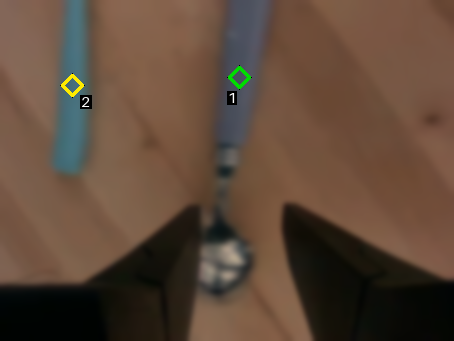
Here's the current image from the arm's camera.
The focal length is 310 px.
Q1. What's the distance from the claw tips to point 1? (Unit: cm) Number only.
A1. 5.6

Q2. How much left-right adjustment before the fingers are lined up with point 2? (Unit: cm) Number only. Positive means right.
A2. -7.7

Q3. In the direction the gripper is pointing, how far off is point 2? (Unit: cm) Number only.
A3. 4.9

